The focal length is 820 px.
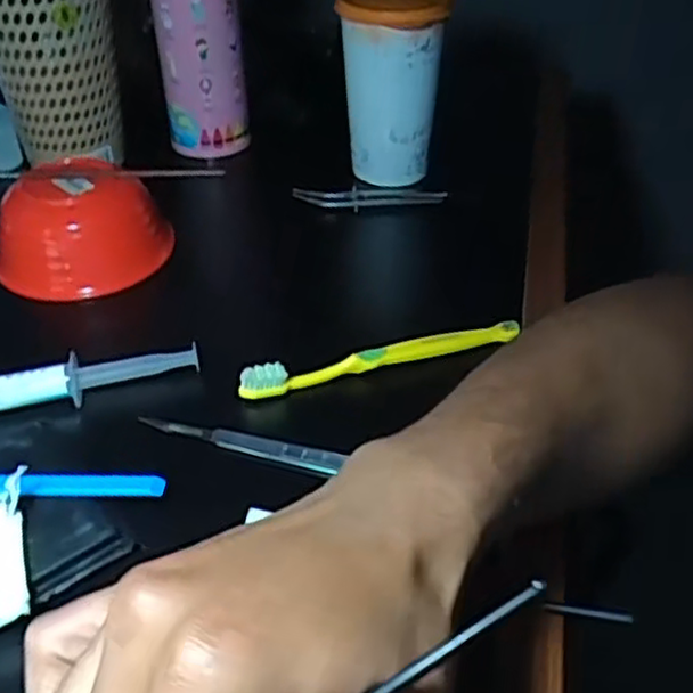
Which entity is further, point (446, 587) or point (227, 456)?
point (227, 456)

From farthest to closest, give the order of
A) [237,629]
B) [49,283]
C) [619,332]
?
[49,283], [619,332], [237,629]

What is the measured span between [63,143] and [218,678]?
491 mm

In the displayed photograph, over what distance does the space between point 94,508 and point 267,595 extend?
0.556 ft

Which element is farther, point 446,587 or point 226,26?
point 226,26

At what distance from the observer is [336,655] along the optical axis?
0.653ft

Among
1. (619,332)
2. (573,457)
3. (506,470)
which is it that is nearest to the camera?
(506,470)

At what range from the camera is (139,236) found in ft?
1.689

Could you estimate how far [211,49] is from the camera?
1.917 feet

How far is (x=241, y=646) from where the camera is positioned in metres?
0.191

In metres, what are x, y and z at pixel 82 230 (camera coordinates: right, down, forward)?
(-0.156, -0.069, 0.487)

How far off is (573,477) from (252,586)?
147 mm

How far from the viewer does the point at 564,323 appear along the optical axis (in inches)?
13.20

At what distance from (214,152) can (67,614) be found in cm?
45.5

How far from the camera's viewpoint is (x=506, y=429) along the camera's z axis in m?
0.278

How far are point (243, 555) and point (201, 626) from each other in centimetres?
2.9

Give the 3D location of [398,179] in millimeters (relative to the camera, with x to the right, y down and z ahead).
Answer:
(37, -120, 589)

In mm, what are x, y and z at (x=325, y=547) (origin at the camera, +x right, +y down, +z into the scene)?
(-6, 55, 225)

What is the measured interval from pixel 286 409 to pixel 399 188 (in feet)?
0.729

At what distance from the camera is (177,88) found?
60.3 cm

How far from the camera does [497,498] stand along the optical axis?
0.850ft

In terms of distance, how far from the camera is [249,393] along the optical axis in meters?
0.413

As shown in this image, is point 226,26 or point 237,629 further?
point 226,26
